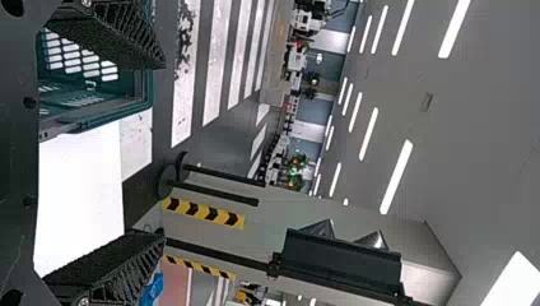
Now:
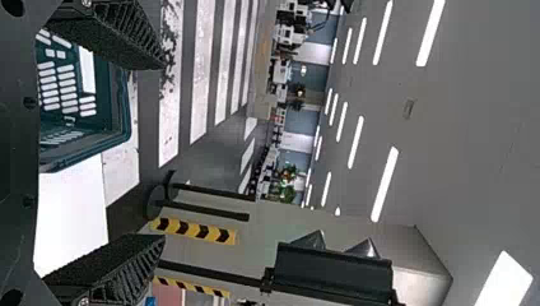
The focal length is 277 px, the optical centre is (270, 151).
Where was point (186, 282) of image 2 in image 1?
[193, 262]
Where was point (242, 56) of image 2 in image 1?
[258, 39]
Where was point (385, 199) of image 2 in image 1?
[395, 193]
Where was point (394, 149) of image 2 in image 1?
[408, 143]
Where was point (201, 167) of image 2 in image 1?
[213, 151]
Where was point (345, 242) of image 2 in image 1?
[354, 233]
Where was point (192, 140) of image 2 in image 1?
[205, 123]
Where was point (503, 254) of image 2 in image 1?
[517, 254]
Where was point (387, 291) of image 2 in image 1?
[395, 284]
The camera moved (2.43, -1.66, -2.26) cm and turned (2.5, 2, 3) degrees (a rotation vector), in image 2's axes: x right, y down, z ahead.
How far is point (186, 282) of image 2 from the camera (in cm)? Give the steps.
In image 1: (193, 262)
Lens distortion: small
Without the rotation = (193, 262) rotated by (-2.5, -2, -3) degrees = (187, 282)
Shift in x = 187 - 186 = 1 px, too small to triangulate
Estimated depth ≈ 265.1 cm
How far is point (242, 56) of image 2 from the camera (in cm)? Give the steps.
In image 1: (258, 39)
Lens distortion: small
Without the rotation = (258, 39) rotated by (-2.5, -2, -3) degrees = (243, 54)
Shift in y = 54 - 56 = -2 px, too small to triangulate
Estimated depth ≈ 511.4 cm
